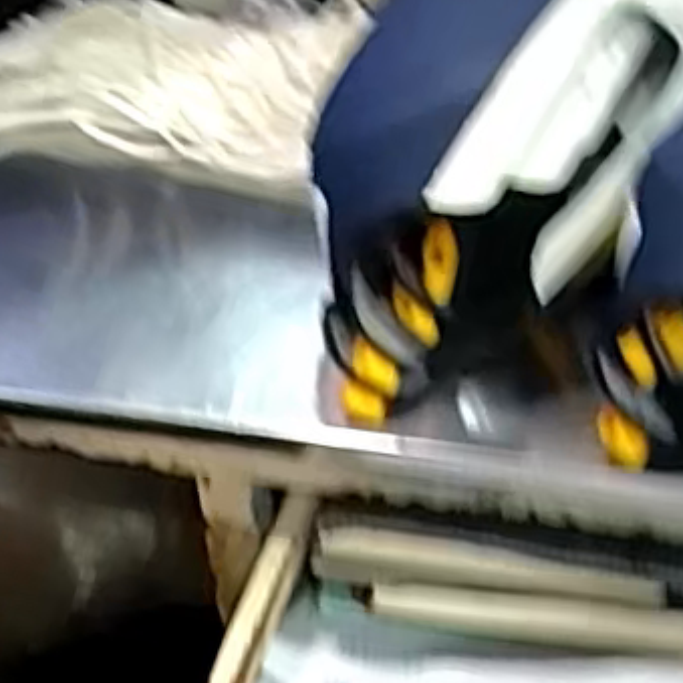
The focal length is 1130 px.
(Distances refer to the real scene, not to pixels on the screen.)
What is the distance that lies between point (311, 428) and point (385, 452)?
0.100ft

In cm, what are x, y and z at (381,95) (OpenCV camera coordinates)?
(1.6, -9.4, 43.7)

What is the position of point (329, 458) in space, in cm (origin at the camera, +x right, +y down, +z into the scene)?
(-0.4, 4.7, 45.0)

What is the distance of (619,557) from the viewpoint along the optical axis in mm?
426

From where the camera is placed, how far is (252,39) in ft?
2.24

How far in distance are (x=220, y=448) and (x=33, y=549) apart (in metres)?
0.47

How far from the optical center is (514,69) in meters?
0.42

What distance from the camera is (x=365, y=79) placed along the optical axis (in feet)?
1.45

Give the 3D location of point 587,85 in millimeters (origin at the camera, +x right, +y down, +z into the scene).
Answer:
(93, -97, 426)

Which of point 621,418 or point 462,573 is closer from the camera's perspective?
point 621,418

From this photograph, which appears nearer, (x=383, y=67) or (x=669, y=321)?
(x=669, y=321)

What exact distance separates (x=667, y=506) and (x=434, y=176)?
151 mm

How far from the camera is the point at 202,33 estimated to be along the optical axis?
69.8cm

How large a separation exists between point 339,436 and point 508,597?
0.309ft

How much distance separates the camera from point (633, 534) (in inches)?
17.12

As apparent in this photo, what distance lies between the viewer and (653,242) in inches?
15.19

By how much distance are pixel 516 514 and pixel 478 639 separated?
56 millimetres

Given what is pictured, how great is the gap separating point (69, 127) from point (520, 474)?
1.268ft

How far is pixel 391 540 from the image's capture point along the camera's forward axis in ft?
1.47

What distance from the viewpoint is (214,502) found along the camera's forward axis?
49.3 cm
